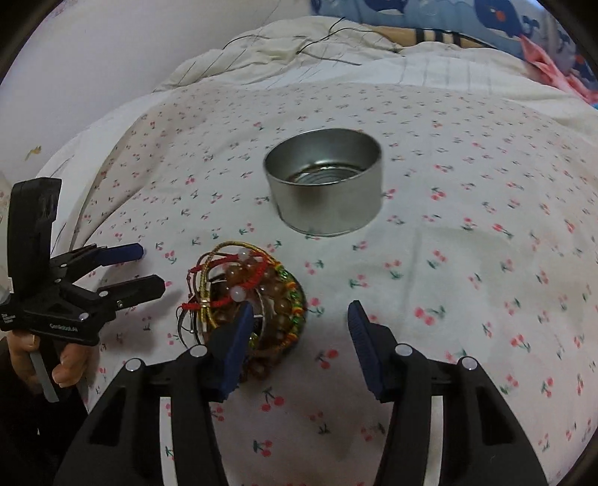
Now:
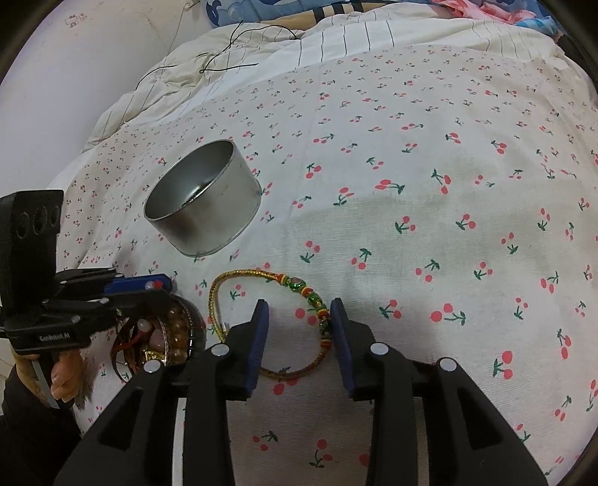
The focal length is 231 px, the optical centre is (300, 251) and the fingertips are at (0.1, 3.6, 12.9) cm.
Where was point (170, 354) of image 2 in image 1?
[271, 322]
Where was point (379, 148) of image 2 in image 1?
[491, 196]
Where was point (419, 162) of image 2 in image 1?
[521, 219]
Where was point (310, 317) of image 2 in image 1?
[428, 318]
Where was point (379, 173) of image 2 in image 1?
[492, 217]
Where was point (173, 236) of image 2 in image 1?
[292, 206]
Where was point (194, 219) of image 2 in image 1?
[329, 198]
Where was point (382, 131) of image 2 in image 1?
[492, 180]
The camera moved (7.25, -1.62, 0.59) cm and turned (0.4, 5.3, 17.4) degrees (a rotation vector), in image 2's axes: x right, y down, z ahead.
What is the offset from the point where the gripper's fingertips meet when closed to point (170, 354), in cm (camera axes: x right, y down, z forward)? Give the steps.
Match in image 1: (271, 322)
Lens distortion: too large to triangulate
Depth ≈ 12.6 cm
Right of the camera ≈ -8.7 cm
Down from the camera ≈ 6.9 cm
From the fingertips = (right, down, depth) - fingertips = (-8.7, 6.9, 12.6) - (0.1, 3.6, 12.9) = (-8.8, 3.3, -0.3) cm
Is that point where the fingertips would close? no
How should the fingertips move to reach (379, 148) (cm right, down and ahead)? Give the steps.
Match in image 1: (491, 196)
Lens distortion: too large to triangulate
Depth ≈ 15.5 cm
Right of the camera ≈ 6.0 cm
Down from the camera ≈ -7.7 cm
From the fingertips = (right, down, depth) - fingertips = (6.0, -7.7, 15.5) - (0.1, 3.6, 12.9) = (5.9, -11.3, 2.6) cm
Is that point where the fingertips would close? no
